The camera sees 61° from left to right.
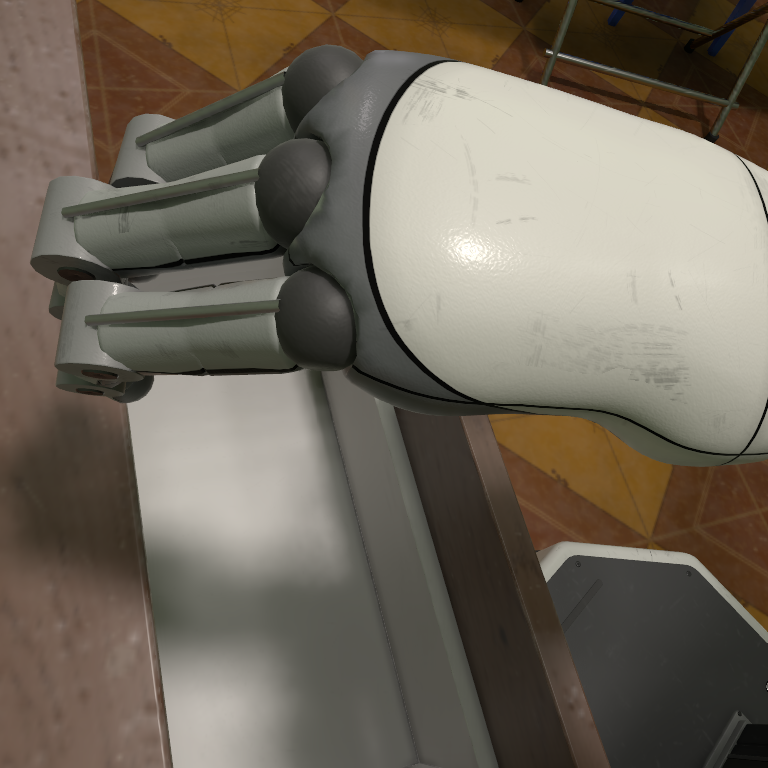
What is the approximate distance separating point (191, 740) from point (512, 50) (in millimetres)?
1903

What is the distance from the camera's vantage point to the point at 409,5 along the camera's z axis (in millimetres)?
1801

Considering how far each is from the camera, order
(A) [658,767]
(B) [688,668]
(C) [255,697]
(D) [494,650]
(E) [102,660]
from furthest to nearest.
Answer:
(B) [688,668], (A) [658,767], (C) [255,697], (D) [494,650], (E) [102,660]

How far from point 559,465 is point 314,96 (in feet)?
4.074

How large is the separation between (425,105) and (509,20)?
2.092 m

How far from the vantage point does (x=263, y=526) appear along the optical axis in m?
0.506

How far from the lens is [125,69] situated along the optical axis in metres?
1.425

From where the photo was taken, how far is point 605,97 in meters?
1.861

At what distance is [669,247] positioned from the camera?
0.112 m

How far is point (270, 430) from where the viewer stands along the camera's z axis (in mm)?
542

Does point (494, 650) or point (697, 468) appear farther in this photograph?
point (697, 468)

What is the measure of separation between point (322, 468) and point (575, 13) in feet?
6.616

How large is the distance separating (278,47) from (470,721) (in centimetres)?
161.1

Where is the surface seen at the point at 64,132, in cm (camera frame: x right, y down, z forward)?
(-17.0, -13.3, 34.4)

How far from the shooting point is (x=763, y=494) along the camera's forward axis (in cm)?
138.9

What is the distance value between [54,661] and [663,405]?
23.5 cm

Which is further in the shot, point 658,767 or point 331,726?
point 658,767

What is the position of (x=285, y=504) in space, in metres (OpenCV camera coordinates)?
(-0.079, 0.096, 0.518)

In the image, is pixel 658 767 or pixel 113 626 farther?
pixel 658 767

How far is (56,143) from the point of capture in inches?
13.38

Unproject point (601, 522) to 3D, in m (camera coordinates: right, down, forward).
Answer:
(0.420, 0.268, 1.253)

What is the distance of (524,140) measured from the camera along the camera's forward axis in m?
0.110

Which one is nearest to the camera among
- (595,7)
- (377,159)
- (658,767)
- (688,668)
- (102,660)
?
(377,159)
